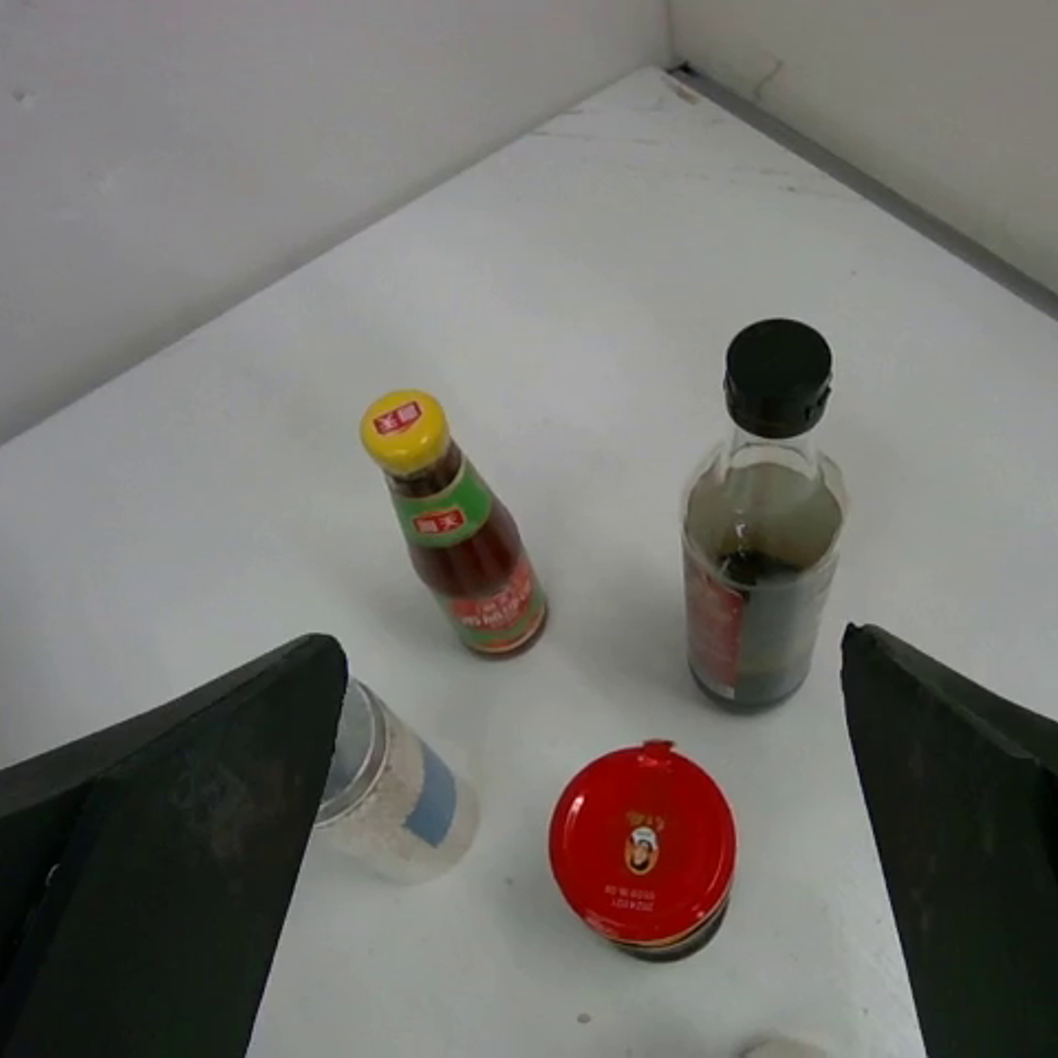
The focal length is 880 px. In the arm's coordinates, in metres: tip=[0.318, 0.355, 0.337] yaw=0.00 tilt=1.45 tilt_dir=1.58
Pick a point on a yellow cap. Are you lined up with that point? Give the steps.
Yellow cap: pixel (404, 424)
Where the gripper would land if lowered vertically: (646, 872)
Error right in the image ≈ -0.085 m
Error up in the image ≈ 0.150 m
Image right, in the arm's axes = (cos(yaw), sin(yaw)) = (cos(0.00), sin(0.00)) = (1.000, 0.000)
Image up, in the arm's axes = (-sin(yaw), cos(yaw)) = (0.000, 1.000)
Move = error right × image right + error up × image up = -0.085 × (1.000, 0.000) + 0.150 × (0.000, 1.000) = (-0.085, 0.150) m
New position = tip + move = (0.318, 0.355) + (-0.085, 0.150) = (0.233, 0.505) m
Distance to move = √((-0.085)² + 0.150²) = 0.172 m
Lined up (within 0.02 m)? 0.172 ≥ 0.02, so no
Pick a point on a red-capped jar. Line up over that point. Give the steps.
Red-capped jar: pixel (644, 825)
Where the gripper would land if lowered vertically: (646, 872)
Error right in the image ≈ 0.000 m
Error up in the image ≈ 0.016 m
Image right, in the arm's axes = (cos(yaw), sin(yaw)) = (cos(0.00), sin(0.00)) = (1.000, 0.000)
Image up, in the arm's axes = (-sin(yaw), cos(yaw)) = (0.000, 1.000)
Move = error right × image right + error up × image up = 0.000 × (1.000, 0.000) + 0.016 × (0.000, 1.000) = (0.000, 0.016) m
New position = tip + move = (0.318, 0.355) + (0.000, 0.016) = (0.318, 0.371) m
Distance to move = √(0.000² + 0.016²) = 0.016 m
Lined up already (within 0.02 m)? 0.016 < 0.02, so yes
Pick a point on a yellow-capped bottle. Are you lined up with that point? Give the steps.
Yellow-capped bottle: pixel (457, 527)
Where the gripper would land if lowered vertically: (646, 872)
Error right in the image ≈ -0.077 m
Error up in the image ≈ 0.141 m
Image right, in the arm's axes = (cos(yaw), sin(yaw)) = (cos(0.00), sin(0.00)) = (1.000, 0.000)
Image up, in the arm's axes = (-sin(yaw), cos(yaw)) = (0.000, 1.000)
Move = error right × image right + error up × image up = -0.077 × (1.000, 0.000) + 0.141 × (0.000, 1.000) = (-0.077, 0.141) m
New position = tip + move = (0.318, 0.355) + (-0.077, 0.141) = (0.241, 0.496) m
Distance to move = √((-0.077)² + 0.141²) = 0.161 m
Lined up (within 0.02 m)? 0.161 ≥ 0.02, so no
